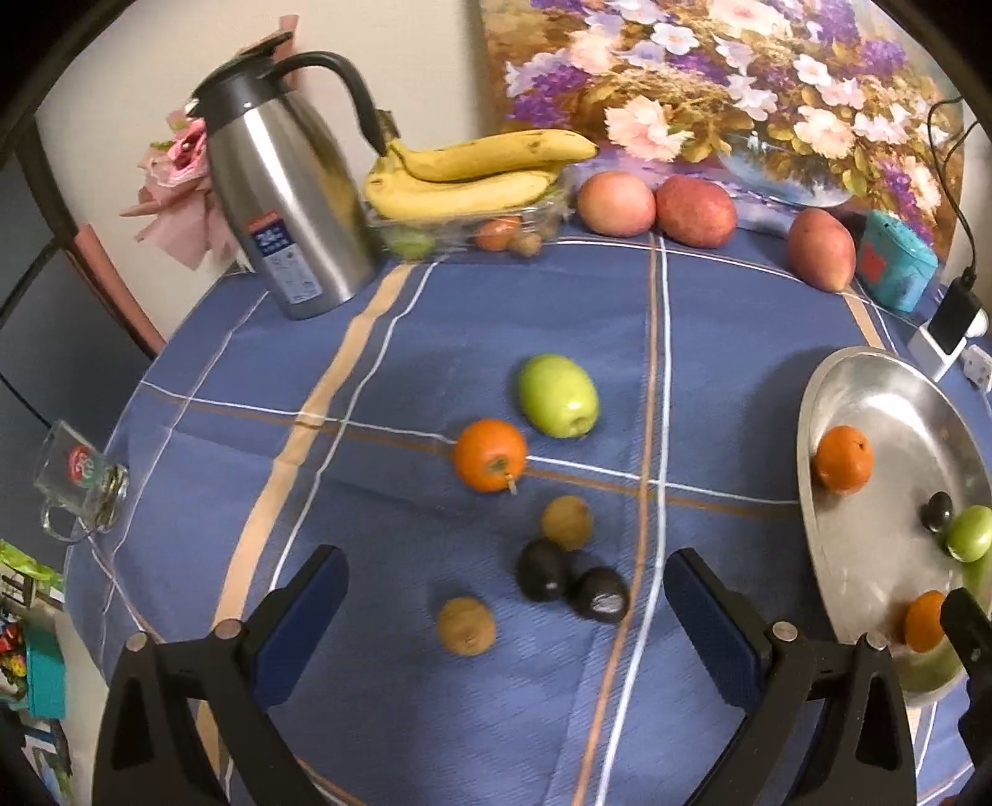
Input: Measure the width of the dark fruit near <542, 566> from the image. Reply in plain English.
Output: Probably around 0.9 inches.
Input: What's the camera depth reading for the kiwi near <466, 625>? Reply in plain English.
Output: 5.7 inches from the camera.
